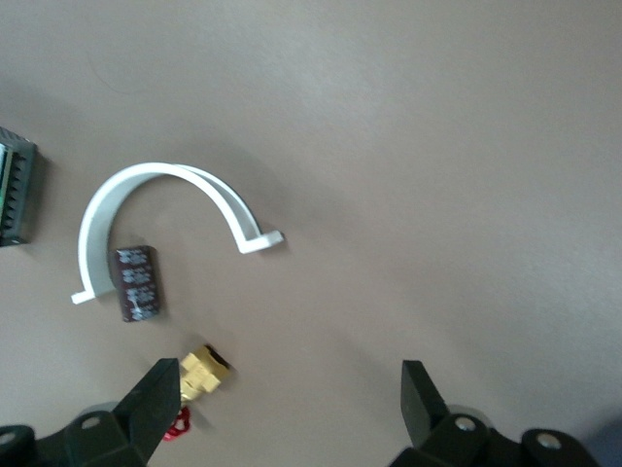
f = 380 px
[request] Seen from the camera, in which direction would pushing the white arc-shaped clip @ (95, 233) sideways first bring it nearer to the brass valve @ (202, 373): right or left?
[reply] right
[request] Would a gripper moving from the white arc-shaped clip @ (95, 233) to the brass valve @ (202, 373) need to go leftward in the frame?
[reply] no
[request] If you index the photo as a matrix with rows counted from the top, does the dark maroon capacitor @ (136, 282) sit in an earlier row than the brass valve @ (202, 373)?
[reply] yes
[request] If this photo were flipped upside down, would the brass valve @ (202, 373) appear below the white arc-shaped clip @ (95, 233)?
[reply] no
